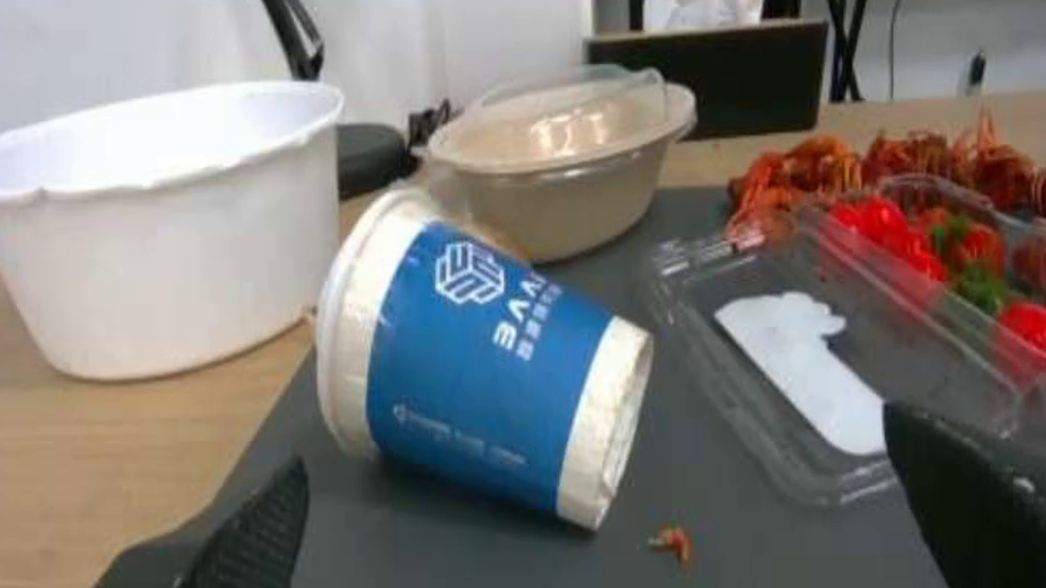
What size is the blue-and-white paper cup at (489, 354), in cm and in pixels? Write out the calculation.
Real size ≈ 13.2 cm
Opposite edges: (319, 301), (641, 402)
Apparent size = sqrt((641 - 319)^2 + (402 - 301)^2) = 337 px
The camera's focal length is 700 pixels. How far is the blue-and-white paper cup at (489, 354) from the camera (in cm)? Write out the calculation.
Depth = focal length * real size / apparent size = 700 * 13.2 / 337 = 27.4 cm
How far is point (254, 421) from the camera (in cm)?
36.1
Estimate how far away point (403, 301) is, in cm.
26.7
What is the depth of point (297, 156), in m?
0.393
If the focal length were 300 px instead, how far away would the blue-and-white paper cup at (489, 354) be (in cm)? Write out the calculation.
Depth = focal length * real size / apparent size = 300 * 13.2 / 337 = 11.8 cm
